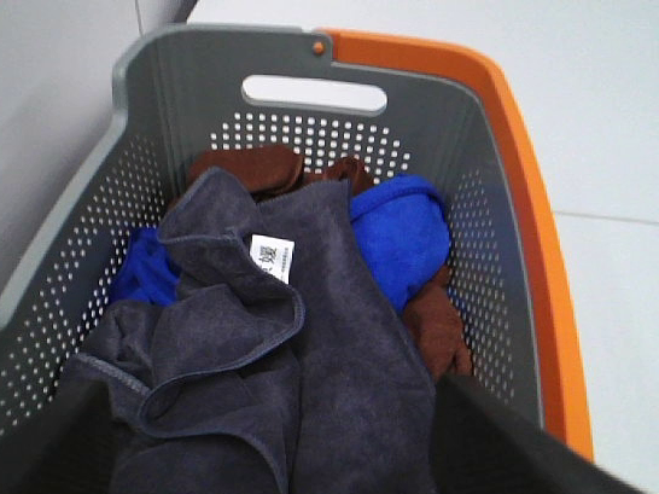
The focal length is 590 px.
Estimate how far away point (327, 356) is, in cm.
38.0
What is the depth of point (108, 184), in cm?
39.9
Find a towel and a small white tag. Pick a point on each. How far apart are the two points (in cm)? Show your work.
Towel: at (285, 364), depth ≈ 34.9 cm
Small white tag: at (270, 256), depth ≈ 35.6 cm
Offset in the image plane ≈ 6.4 cm
Depth offset = 35.6 − 34.9 = 0.7 cm
Straight-line distance = √(offset in the image plane² + depth offset²) = √(6.4² + 0.7²) = 6.4 cm
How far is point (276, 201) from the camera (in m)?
0.48
